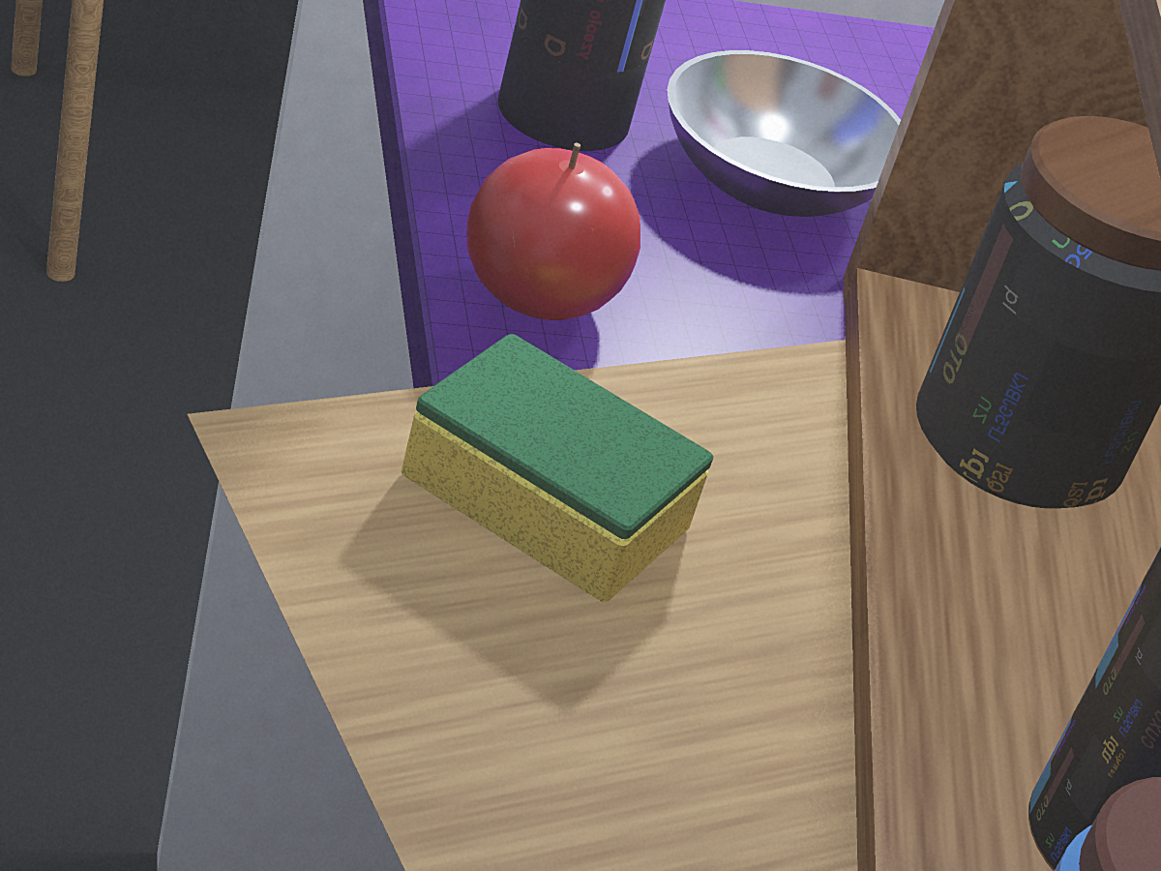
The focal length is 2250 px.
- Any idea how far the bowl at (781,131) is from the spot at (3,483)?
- 117.4 cm
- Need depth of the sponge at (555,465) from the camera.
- 75.1 cm
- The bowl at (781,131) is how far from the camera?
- 101.6 cm
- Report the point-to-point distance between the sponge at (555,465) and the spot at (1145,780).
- 25.1 cm
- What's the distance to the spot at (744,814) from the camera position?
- 69.8 cm
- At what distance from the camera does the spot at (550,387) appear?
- 78.3 cm
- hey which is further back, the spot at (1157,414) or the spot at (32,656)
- The spot at (32,656)
